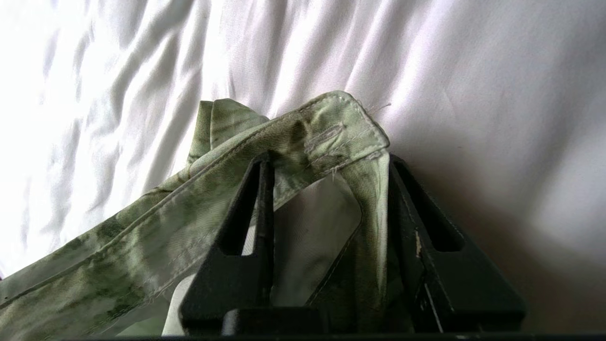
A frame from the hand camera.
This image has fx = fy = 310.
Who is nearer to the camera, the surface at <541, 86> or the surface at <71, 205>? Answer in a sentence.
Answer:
That would be the surface at <541, 86>.
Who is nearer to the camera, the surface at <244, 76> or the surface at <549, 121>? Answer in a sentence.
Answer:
That would be the surface at <549, 121>.
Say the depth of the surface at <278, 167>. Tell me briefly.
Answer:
Close to 10.1 centimeters.
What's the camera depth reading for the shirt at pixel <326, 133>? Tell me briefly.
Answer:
Roughly 9.4 centimeters.
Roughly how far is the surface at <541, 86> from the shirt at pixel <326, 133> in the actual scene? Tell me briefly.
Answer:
About 7.6 centimeters, straight-line.
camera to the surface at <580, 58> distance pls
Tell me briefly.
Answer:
Estimated at 9.7 centimeters.
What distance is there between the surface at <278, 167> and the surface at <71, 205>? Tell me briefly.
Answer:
Approximately 28.8 centimeters.
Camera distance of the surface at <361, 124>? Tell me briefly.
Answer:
Approximately 8.7 centimeters.
